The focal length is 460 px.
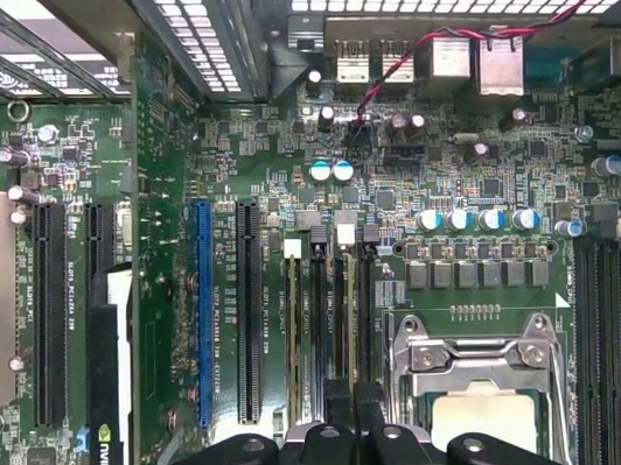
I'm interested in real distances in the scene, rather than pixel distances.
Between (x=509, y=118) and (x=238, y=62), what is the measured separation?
0.11 metres

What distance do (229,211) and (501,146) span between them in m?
0.12

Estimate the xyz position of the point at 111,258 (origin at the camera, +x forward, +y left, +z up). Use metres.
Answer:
(0.192, 0.082, -0.011)

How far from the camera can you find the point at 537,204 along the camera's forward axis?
197 mm

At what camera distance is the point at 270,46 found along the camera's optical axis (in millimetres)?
176

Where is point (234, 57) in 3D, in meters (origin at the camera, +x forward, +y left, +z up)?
(0.147, 0.024, 0.056)

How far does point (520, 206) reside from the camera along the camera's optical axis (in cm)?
19.7

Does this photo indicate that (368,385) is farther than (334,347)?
No

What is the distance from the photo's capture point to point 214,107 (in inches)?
7.71

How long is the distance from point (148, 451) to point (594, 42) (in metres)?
0.21

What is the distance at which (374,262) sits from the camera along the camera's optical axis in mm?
192

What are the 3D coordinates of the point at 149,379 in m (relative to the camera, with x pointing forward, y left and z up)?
(0.132, 0.045, -0.042)

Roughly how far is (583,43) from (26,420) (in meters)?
0.27

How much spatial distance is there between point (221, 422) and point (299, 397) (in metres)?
0.03

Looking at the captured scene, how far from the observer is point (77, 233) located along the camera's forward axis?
19.4cm

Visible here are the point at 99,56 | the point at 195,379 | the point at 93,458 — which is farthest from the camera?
the point at 195,379

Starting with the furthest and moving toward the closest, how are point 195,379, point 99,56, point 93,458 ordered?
point 195,379 → point 99,56 → point 93,458

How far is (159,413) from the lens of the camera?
0.14 m

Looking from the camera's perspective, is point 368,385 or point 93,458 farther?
point 368,385

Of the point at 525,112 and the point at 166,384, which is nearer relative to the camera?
the point at 166,384

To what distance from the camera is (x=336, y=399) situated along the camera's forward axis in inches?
5.77

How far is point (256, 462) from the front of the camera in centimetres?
10.3
